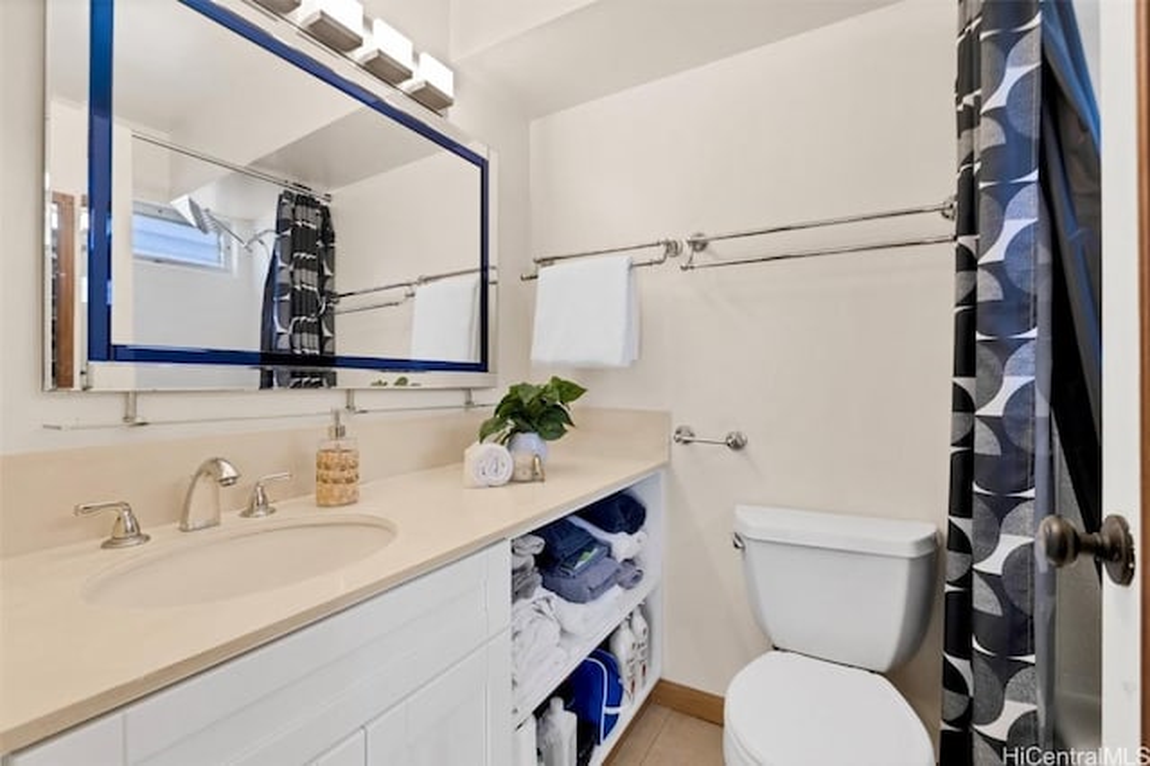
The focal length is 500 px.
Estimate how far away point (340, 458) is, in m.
1.113
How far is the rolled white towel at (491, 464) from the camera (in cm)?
131.4
